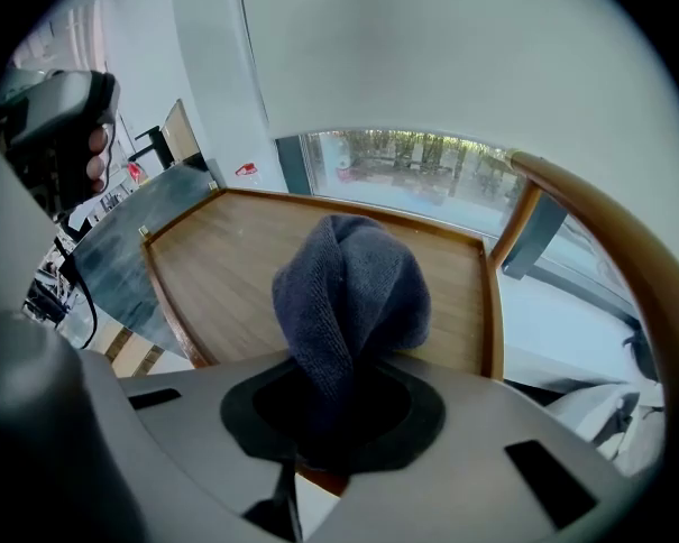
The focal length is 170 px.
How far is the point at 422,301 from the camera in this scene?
0.103 m

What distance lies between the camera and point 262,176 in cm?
55.8

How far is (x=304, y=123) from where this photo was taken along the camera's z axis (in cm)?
40.3

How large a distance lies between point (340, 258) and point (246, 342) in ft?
0.423

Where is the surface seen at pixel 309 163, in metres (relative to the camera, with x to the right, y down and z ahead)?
(-0.143, -0.505, 0.695)

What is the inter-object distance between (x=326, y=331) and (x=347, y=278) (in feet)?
0.096

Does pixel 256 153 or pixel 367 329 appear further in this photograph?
pixel 256 153

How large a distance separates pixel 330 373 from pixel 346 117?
52.8cm

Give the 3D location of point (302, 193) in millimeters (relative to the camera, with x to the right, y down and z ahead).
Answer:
(-177, -370, 744)

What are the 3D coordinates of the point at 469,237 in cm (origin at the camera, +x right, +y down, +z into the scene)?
(18.3, -4.7, 19.8)

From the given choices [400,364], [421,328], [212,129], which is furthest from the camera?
[212,129]

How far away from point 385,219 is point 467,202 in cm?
59.9

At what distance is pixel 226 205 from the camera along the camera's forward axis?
36.5 centimetres

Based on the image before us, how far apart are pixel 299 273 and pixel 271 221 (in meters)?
0.249

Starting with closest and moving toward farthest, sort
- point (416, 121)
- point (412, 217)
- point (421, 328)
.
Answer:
point (421, 328), point (412, 217), point (416, 121)

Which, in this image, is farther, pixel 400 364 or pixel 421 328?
pixel 421 328

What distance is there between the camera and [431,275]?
0.176 metres

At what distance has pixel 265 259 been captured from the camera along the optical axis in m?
0.222

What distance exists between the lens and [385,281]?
90mm

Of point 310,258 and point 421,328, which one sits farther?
point 421,328

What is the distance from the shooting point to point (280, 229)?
0.885 feet

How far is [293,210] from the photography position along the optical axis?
30.7 centimetres

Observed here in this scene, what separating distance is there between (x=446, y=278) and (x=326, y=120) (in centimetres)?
50.1
